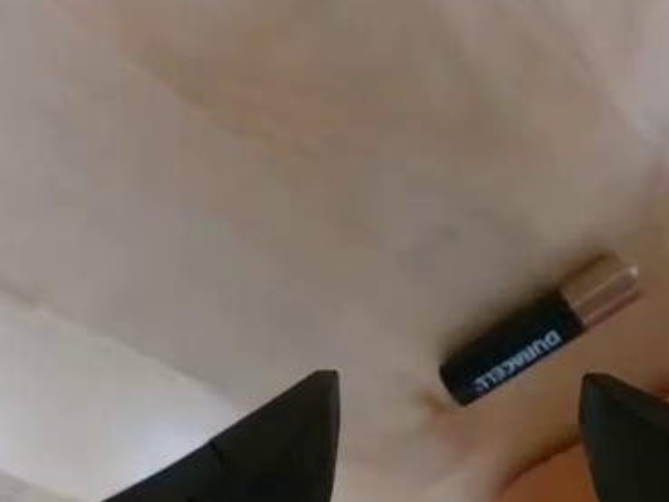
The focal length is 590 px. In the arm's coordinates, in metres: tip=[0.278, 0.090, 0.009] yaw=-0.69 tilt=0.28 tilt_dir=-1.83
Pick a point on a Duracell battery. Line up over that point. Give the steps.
Duracell battery: pixel (597, 292)
Where the gripper would land: (455, 358)
Gap right in the image: about 0.027 m
Gap up in the image: about 0.013 m
Image right, in the arm's axes = (cos(yaw), sin(yaw)) = (cos(-0.69), sin(-0.69)) = (0.771, -0.637)
Image up, in the arm's axes = (-sin(yaw), cos(yaw)) = (0.637, 0.771)
Move = gap right * image right + gap up * image up = 0.027 * (0.771, -0.637) + 0.013 * (0.637, 0.771) = (0.029, -0.007) m
Goal = tip + move = (0.278, 0.090) + (0.029, -0.007) = (0.307, 0.083) m
Length of the move = sqrt(0.029^2 + (-0.007)^2) = 0.030 m
Lined up before moving (within 0.02 m)? 0.030 >= 0.02, so no
